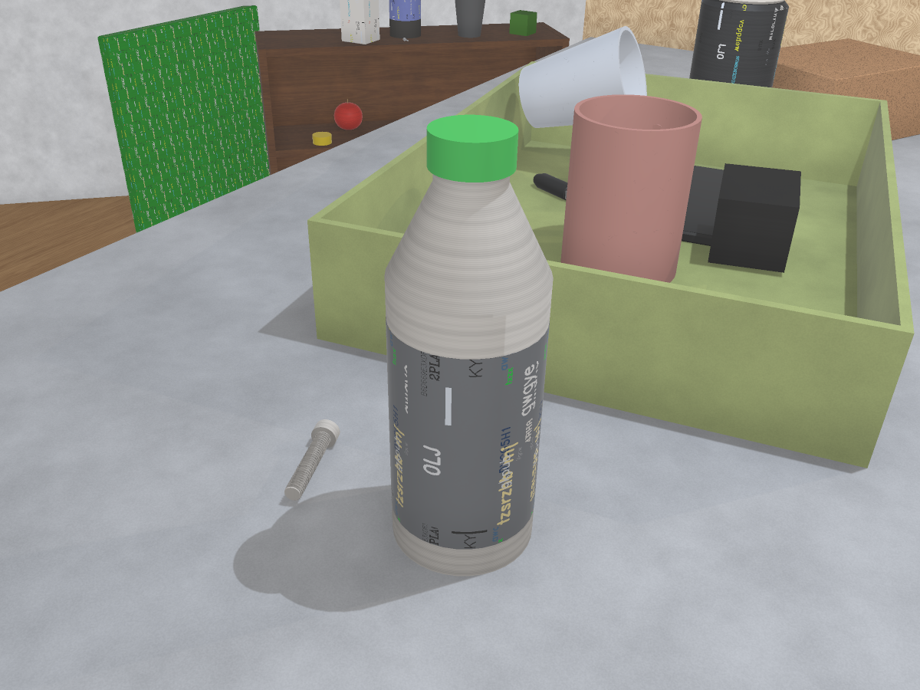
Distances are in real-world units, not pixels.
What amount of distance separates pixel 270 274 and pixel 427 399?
0.297m

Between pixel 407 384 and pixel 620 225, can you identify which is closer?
pixel 407 384

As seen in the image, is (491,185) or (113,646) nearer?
(491,185)

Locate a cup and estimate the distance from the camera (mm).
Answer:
[581, 77], 656 mm

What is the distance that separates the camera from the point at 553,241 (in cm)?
61.2

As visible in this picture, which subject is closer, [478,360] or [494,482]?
[478,360]

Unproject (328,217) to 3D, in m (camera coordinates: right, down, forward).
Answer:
(-0.073, -0.071, 0.468)

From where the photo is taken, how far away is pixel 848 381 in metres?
0.387

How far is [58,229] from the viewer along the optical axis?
280.0 centimetres

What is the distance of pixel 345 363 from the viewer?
18.69 inches

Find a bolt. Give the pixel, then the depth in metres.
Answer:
[312, 458], 0.389 metres

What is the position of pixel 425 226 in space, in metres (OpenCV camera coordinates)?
(-0.012, -0.040, 0.283)

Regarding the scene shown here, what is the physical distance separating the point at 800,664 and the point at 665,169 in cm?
29.6

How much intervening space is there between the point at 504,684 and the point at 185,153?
107.17 inches

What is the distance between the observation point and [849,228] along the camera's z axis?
2.103 ft

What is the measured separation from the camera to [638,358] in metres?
0.422

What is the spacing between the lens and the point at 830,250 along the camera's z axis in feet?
1.994

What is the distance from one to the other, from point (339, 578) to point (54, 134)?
118.08 inches

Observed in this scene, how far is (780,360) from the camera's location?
1.295ft
